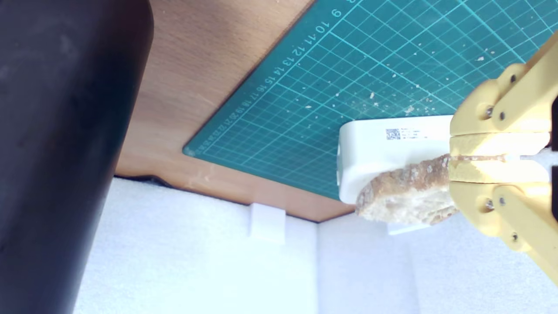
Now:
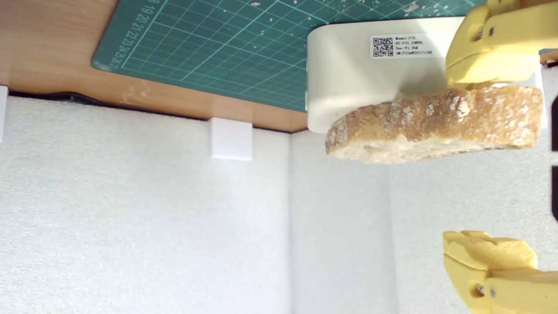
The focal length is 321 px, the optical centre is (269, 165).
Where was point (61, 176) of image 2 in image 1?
[131, 242]
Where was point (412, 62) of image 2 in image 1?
[414, 143]
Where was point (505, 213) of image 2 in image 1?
[513, 274]
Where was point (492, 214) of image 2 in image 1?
[503, 277]
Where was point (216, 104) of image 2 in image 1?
[258, 191]
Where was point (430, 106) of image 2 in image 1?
[429, 166]
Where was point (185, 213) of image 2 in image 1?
[225, 286]
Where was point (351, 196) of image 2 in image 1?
[378, 276]
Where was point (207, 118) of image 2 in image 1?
[249, 204]
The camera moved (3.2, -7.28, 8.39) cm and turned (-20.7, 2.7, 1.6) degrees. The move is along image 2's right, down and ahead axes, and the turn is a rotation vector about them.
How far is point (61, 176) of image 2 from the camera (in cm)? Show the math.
In image 1: (131, 242)
Lens distortion: small
Corrected for the turn = (131, 242) rotated by (20.7, -2.7, -1.6) degrees = (117, 129)
Parallax in x = 117 − 61 = 56 px
Pixels from centre = 117 − 269 = -152 px
Depth = (focal length × move right − pixels from centre × move ahead) ÷ parallax = (321 × 3.2 − (-152) × 8.39) ÷ 56 = (1027.2 − (-1275.28)) ÷ 56 = 2302.48 ÷ 56 = 41.1 cm
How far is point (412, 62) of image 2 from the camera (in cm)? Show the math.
In image 1: (414, 143)
Lens distortion: small
Corrected for the turn = (414, 143) rotated by (20.7, -2.7, -1.6) degrees = (407, 15)
Parallax in y = 15 − 62 = -47 px
Pixels from centre = 15 − 165 = -150 px
Depth = (focal length × move down − pixels from centre × move ahead) ÷ parallax = (321 × (-7.28) − (-150) × 8.39) ÷ (-47) = (-2336.88 − (-1258.5)) ÷ (-47) = -1078.38 ÷ (-47) = 22.9 cm
